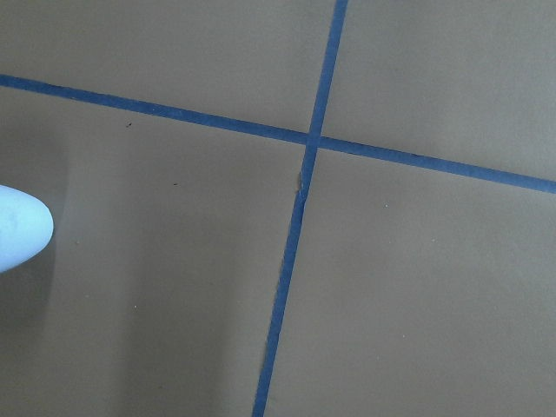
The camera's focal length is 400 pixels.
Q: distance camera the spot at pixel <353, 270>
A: 0.346 m.
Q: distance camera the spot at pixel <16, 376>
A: 0.351 m.
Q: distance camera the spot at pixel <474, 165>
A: 0.344 m.
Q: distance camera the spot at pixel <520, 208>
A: 0.344 m.
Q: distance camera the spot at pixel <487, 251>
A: 0.344 m.
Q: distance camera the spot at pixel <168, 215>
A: 0.349 m.
